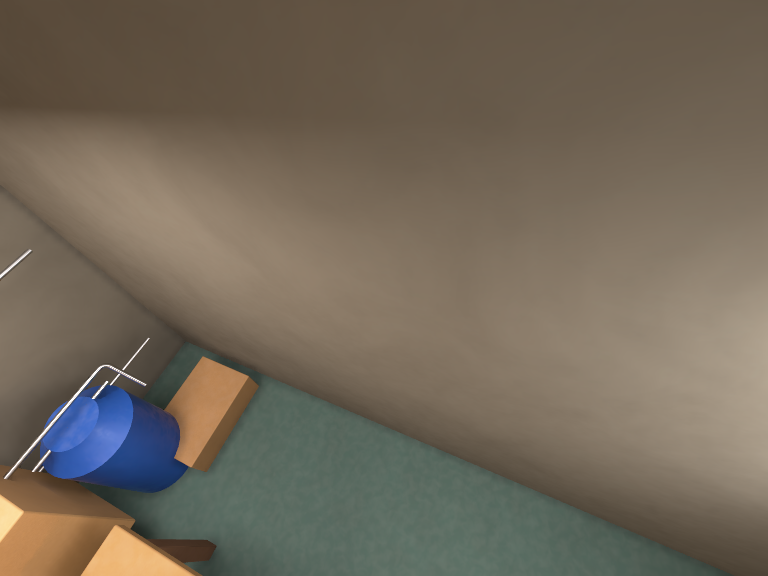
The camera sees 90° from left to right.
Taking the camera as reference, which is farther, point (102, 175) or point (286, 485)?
point (286, 485)

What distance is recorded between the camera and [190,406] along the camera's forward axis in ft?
7.334

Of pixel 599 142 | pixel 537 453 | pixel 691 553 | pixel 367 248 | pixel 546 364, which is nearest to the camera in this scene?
pixel 599 142

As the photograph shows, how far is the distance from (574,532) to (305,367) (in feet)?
5.130

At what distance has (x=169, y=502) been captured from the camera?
212.7 cm

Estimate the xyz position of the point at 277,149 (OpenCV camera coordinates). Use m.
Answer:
(-0.189, -0.246, 0.679)

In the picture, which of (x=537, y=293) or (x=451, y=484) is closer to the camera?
(x=537, y=293)

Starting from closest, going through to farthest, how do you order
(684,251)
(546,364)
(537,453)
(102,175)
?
(684,251) < (546,364) < (102,175) < (537,453)

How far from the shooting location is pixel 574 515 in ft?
6.345

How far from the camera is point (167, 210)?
3.513ft

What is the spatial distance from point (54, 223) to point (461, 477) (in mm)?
2290

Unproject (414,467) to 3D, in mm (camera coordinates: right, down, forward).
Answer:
(169, 995, 2119)

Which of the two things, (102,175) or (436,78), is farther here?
(102,175)

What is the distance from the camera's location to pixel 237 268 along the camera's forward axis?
120.6cm

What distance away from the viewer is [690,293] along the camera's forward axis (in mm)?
564

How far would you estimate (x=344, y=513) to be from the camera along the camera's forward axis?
2.025 metres

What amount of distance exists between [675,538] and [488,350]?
60.20 inches

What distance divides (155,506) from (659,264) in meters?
2.607

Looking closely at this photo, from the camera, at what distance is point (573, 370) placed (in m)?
0.875

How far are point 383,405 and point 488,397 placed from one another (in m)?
0.759

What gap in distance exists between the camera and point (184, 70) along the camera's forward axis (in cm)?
61.7

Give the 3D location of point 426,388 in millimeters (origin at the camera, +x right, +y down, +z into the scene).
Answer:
(155, 367, 1397)

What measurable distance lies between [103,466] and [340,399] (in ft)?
3.648
